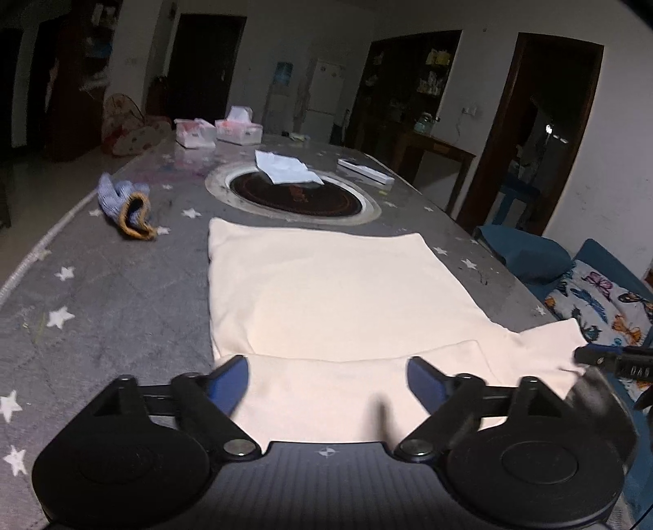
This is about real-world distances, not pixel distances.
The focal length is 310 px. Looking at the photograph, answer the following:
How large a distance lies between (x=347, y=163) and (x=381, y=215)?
32.5 cm

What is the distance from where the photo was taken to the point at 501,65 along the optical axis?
1749mm

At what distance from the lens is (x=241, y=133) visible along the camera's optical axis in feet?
2.390

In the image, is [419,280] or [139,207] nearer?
[139,207]

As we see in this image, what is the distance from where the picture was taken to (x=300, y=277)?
285mm

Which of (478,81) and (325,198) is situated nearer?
(325,198)

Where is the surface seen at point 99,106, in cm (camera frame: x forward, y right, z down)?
(244.6, -286.4, -225.6)

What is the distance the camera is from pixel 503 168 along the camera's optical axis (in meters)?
2.235

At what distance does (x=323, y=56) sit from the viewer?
376.4cm

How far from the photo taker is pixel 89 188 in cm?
180.6

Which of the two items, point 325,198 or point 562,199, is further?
point 562,199

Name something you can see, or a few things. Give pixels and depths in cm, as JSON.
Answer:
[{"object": "tan cuff", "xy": [123, 220], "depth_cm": 26.1}, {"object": "round dark hotplate", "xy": [296, 196], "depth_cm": 50.7}, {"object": "grey star-patterned table", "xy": [101, 293], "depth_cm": 20.8}, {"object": "cream garment", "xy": [326, 293], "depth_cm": 27.6}]

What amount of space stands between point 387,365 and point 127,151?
139.84 inches

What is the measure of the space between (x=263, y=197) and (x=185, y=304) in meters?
0.283

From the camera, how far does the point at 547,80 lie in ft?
5.528

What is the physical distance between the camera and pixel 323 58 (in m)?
3.761

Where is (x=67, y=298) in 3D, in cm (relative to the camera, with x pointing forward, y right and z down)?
(19.0, -22.5, 1.0)

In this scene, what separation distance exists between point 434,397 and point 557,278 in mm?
1702
